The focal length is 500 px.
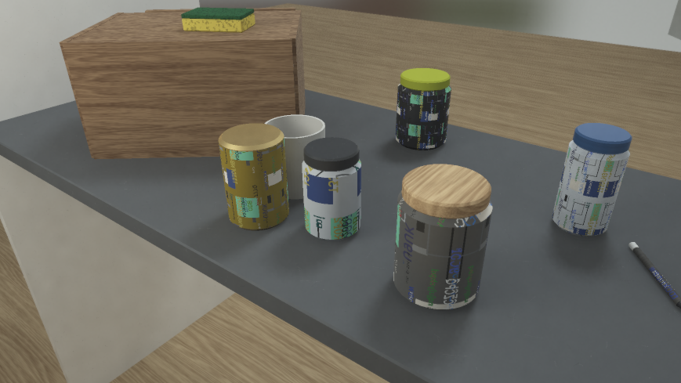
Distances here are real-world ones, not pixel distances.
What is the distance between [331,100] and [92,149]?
17.52 inches

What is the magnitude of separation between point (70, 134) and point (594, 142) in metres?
0.80

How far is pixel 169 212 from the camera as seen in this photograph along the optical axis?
62.8cm

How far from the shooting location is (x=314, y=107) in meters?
0.96

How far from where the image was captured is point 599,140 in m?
0.52

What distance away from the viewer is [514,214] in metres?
0.62

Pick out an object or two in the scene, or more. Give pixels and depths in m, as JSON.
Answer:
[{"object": "jar", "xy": [592, 178], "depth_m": 0.534}, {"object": "can", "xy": [255, 175], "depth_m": 0.551}]

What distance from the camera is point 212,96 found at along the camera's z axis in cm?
72.3

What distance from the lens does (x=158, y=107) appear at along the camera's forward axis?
729 mm

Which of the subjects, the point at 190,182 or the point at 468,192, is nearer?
the point at 468,192

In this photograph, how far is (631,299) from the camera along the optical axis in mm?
482

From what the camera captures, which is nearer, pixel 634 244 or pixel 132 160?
pixel 634 244

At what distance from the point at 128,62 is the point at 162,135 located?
11.4 centimetres

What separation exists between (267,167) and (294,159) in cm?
7.9

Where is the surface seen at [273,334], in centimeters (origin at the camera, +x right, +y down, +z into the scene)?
(-19.3, 40.9, 143.0)

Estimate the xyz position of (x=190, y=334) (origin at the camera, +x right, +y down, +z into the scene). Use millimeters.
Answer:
(-433, 410, 1433)

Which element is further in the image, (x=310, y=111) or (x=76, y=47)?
(x=310, y=111)

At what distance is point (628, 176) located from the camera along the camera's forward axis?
702mm
